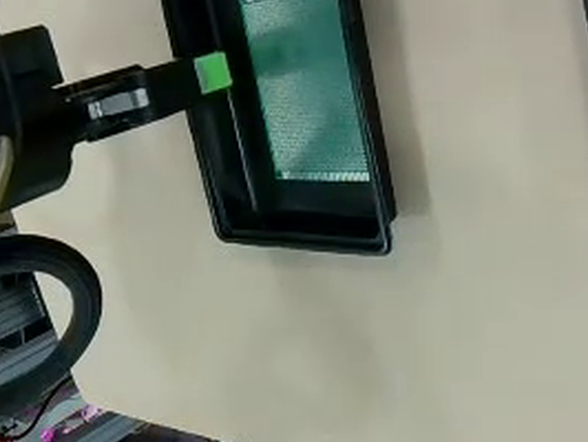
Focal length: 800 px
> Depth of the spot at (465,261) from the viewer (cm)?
That's 43.5 cm.
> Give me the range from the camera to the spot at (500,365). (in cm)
Approximately 44.4 cm.
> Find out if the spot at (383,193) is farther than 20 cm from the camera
Yes.
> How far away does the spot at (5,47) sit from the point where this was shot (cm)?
That's 36.5 cm.
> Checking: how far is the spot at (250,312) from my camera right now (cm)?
Somewhere near 57.5 cm.
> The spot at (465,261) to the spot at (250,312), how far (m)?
My estimate is 0.195 m.
